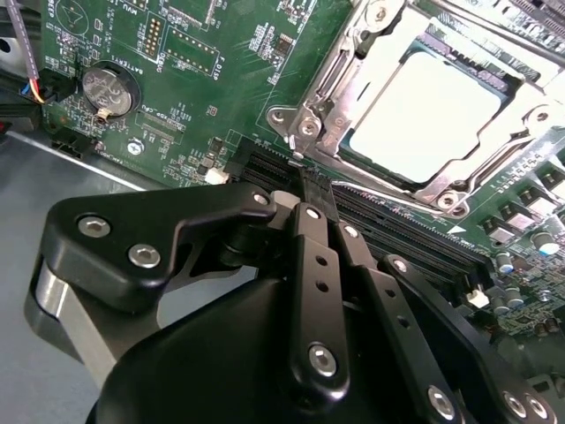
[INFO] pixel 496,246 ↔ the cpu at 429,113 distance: 3.6 in.
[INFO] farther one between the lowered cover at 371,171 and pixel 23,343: The lowered cover at 371,171.
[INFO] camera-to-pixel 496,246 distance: 6.9 in.
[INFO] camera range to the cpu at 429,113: 5.0 in.
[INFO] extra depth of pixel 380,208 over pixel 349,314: 2.9 in.
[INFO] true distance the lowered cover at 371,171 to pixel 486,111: 1.9 in.
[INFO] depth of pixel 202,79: 5.4 in.
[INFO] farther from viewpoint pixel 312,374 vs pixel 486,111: Pixel 486,111.
